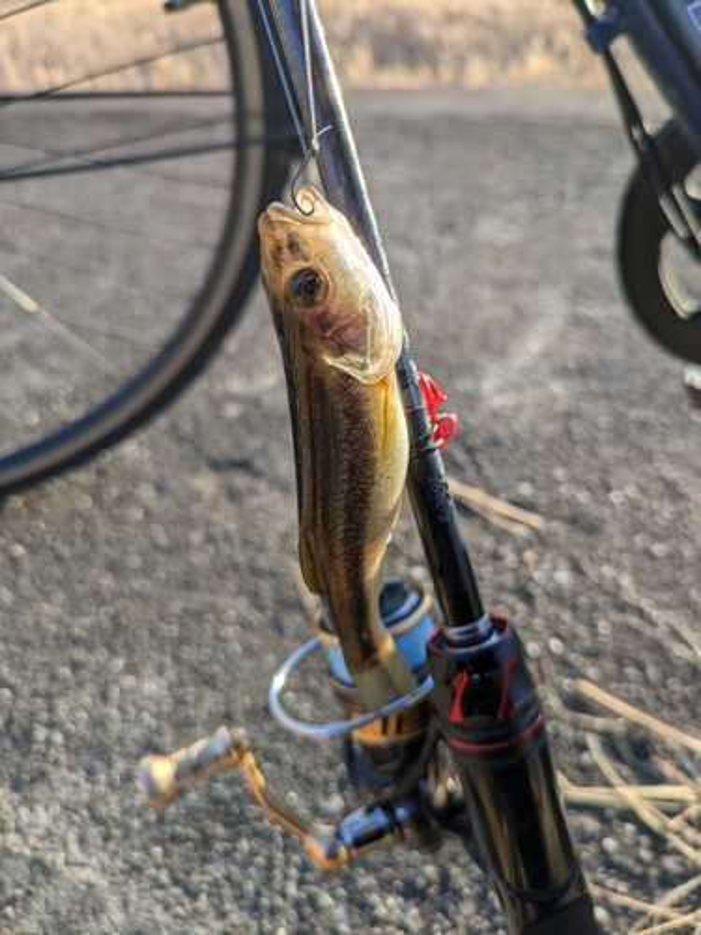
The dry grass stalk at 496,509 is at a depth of 798 mm.
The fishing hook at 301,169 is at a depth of 436 mm.
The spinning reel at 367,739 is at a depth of 523 mm.
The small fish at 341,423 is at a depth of 433 mm.
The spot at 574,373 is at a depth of 908 mm.
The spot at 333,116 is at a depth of 452 mm.
